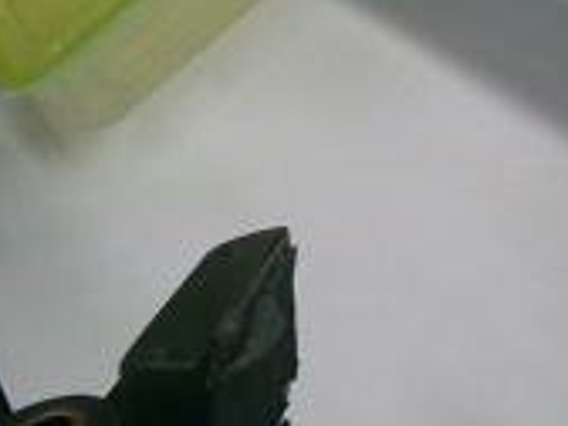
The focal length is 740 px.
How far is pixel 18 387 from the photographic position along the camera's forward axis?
0.324m

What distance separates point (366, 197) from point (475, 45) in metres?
0.079

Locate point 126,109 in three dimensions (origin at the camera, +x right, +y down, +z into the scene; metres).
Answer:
(-0.074, -0.050, 0.383)

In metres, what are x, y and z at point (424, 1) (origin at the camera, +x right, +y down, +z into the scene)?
(0.063, -0.094, 0.324)

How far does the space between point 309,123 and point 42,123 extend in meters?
0.159

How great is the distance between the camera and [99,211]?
35.5cm

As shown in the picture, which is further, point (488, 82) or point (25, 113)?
point (25, 113)

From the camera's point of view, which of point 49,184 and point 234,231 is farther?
point 49,184

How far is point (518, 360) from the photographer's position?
0.737 feet

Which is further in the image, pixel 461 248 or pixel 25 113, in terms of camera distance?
pixel 25 113

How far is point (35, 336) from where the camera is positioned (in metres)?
0.334

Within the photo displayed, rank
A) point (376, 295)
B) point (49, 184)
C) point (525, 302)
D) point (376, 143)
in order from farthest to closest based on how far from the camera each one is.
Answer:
point (49, 184) > point (376, 143) > point (376, 295) > point (525, 302)

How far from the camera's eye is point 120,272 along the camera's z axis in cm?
33.0

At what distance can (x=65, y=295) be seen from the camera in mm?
338

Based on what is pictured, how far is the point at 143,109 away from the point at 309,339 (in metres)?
0.163

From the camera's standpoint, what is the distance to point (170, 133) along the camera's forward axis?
14.16 inches

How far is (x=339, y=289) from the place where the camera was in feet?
0.892

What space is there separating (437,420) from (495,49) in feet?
0.500

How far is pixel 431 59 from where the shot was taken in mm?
305

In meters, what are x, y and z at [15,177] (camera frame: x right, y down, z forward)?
(-0.129, -0.017, 0.396)

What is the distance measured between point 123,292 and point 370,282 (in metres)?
0.112

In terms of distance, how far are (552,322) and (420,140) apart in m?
0.095

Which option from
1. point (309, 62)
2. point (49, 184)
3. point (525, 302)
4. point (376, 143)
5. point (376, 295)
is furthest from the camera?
point (49, 184)
